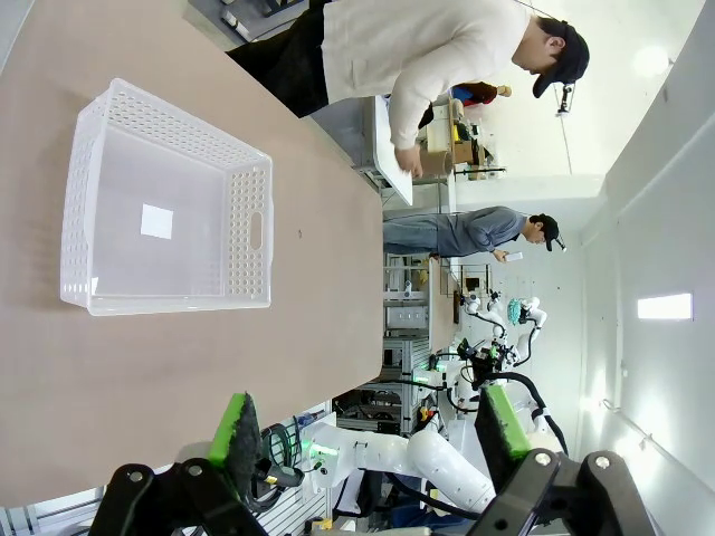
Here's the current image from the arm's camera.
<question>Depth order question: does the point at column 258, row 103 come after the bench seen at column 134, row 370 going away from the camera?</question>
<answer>Yes</answer>
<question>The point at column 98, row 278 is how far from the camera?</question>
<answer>0.36 m</answer>
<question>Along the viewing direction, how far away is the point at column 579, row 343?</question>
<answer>4.35 m</answer>
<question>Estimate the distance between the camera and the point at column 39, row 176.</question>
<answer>0.29 m</answer>
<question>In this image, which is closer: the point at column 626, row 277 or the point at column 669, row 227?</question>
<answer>The point at column 669, row 227</answer>
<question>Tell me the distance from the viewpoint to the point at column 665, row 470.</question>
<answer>2.06 m</answer>
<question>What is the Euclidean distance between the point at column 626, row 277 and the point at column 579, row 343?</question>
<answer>1.31 m</answer>
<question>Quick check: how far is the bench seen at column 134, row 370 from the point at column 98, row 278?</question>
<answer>0.11 m</answer>
